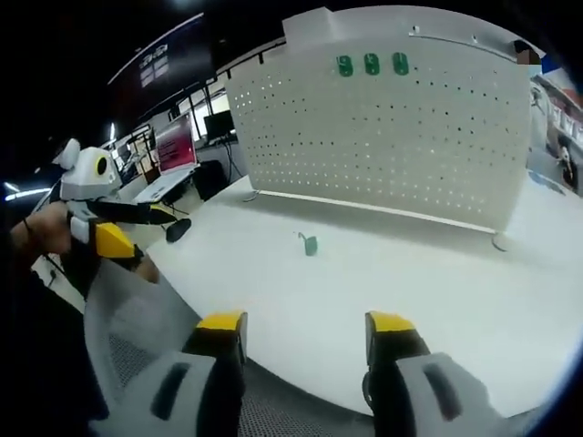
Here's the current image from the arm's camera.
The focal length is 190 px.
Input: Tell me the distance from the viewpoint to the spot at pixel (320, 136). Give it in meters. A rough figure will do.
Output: About 0.38 meters from the camera.
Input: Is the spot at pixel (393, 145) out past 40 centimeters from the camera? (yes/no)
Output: No.
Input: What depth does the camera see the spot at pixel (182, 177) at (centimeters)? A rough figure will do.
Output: The depth is 63 centimeters.
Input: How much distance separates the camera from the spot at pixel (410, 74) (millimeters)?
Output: That's 214 millimeters.
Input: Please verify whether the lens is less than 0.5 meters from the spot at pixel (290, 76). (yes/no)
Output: Yes.
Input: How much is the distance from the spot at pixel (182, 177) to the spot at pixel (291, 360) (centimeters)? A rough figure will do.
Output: My estimate is 72 centimeters.
